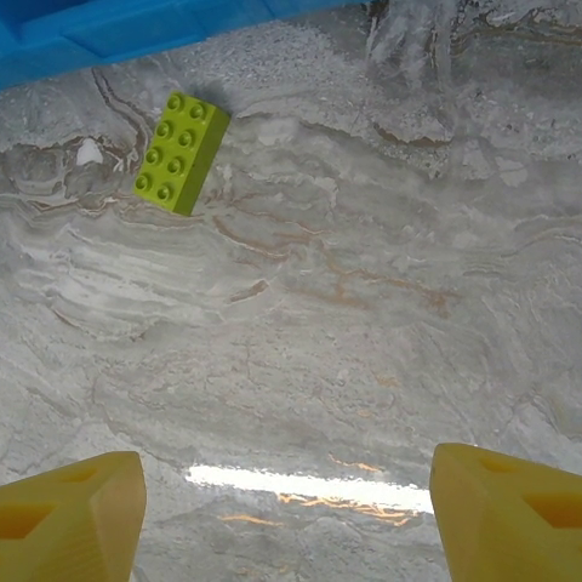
Question: Suppose a robot drags the lime green brick located at (192, 126) a little to the left. Relative to the image, is that away from the centre or toward the centre?
Answer: Away from the centre.

Question: If the hand sits mid-frame, which side of it, right or left, has more room to spare because of the lime green brick located at (192, 126)?
Answer: Right.

